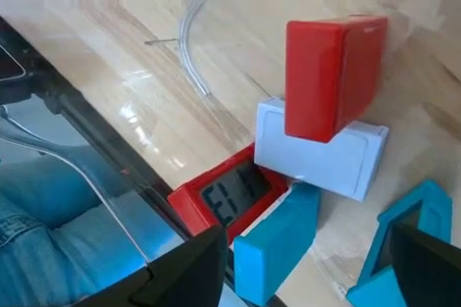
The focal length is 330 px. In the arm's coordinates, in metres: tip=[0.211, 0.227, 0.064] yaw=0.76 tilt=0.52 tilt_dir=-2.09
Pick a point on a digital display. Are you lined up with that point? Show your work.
Digital display: pixel (234, 193)
Going straight down, the gripper lands at: (361, 173)
Gap right in the picture ≈ -0.060 m
Gap up in the picture ≈ -0.019 m
Picture right, in the arm's axes = (cos(yaw), sin(yaw)) = (cos(0.76), sin(0.76)) = (0.725, 0.689)
Picture up, in the arm's axes = (-sin(yaw), cos(yaw)) = (-0.689, 0.725)
Move = gap right * picture right + gap up * picture up = -0.060 * (0.725, 0.689) + (-0.019) * (-0.689, 0.725) = (-0.030, -0.055) m
Target = tip + move = (0.211, 0.227) + (-0.030, -0.055) = (0.181, 0.172) m
Length of the move = sqrt((-0.030)^2 + (-0.055)^2) = 0.063 m
Lined up (within 0.02 m)? 0.063 >= 0.02, so no
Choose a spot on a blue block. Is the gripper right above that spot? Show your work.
Blue block: pixel (269, 250)
Going straight down, the gripper lands at: (361, 173)
Gap right in the picture ≈ -0.026 m
Gap up in the picture ≈ -0.026 m
Picture right, in the arm's axes = (cos(yaw), sin(yaw)) = (cos(0.76), sin(0.76)) = (0.725, 0.689)
Picture up, in the arm's axes = (-sin(yaw), cos(yaw)) = (-0.689, 0.725)
Move = gap right * picture right + gap up * picture up = -0.026 * (0.725, 0.689) + (-0.026) * (-0.689, 0.725) = (-0.001, -0.037) m
Target = tip + move = (0.211, 0.227) + (-0.001, -0.037) = (0.210, 0.190) m
Length of the move = sqrt((-0.001)^2 + (-0.037)^2) = 0.037 m
Lined up (within 0.02 m)? 0.037 >= 0.02, so no
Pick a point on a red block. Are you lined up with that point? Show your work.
Red block: pixel (336, 46)
Going straight down, the gripper lands at: (361, 173)
Gap right in the picture ≈ -0.002 m
Gap up in the picture ≈ 0.057 m
Picture right, in the arm's axes = (cos(yaw), sin(yaw)) = (cos(0.76), sin(0.76)) = (0.725, 0.689)
Picture up, in the arm's axes = (-sin(yaw), cos(yaw)) = (-0.689, 0.725)
Move = gap right * picture right + gap up * picture up = -0.002 * (0.725, 0.689) + 0.057 * (-0.689, 0.725) = (-0.041, 0.040) m
Target = tip + move = (0.211, 0.227) + (-0.041, 0.040) = (0.170, 0.267) m
Length of the move = sqrt((-0.041)^2 + 0.040^2) = 0.057 m
Lined up (within 0.02 m)? 0.057 >= 0.02, so no
